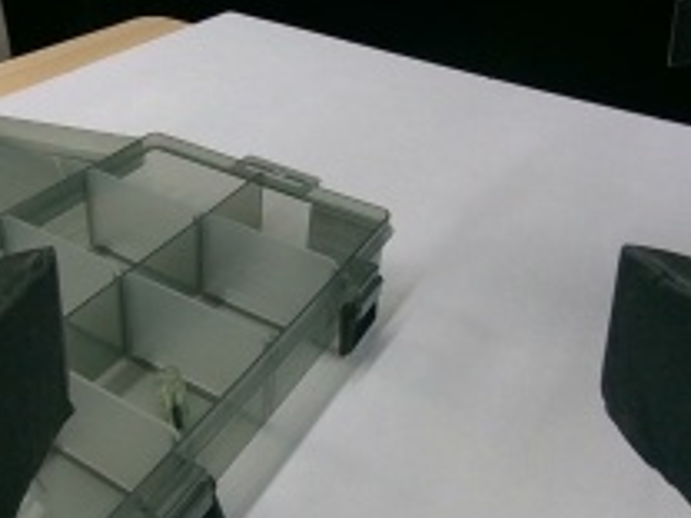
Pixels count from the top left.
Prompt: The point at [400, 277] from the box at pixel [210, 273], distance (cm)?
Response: Approximately 8.9 cm.

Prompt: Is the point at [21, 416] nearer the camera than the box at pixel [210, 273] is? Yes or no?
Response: yes

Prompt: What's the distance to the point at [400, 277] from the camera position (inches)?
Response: 13.2 in from the camera.

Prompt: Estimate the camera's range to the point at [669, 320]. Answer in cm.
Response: Roughly 8.2 cm from the viewpoint.

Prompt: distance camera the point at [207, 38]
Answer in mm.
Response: Somewhere near 572 mm.

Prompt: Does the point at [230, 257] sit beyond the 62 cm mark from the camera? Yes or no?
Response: no

